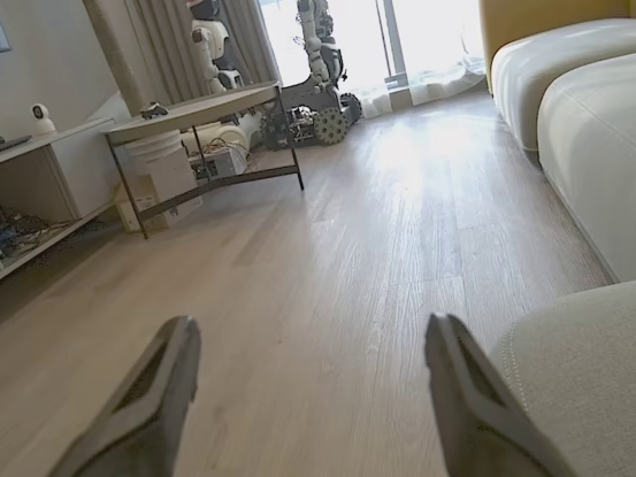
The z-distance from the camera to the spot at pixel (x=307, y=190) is 8ft.
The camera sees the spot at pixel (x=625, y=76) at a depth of 4ft.
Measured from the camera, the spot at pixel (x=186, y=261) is 7ft away.
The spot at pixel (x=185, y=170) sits 9ft from the camera.
